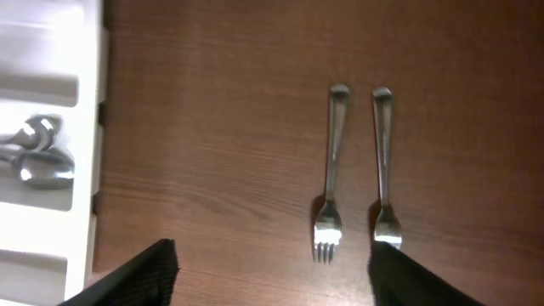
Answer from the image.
After a horizontal flip of this photo, the gripper would be on which side of the handle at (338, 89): left or right?
A: right B: left
Answer: A
To nudge the handle with the gripper, which way should the gripper head, left or right, from the camera's view?
A: left B: right
Answer: B
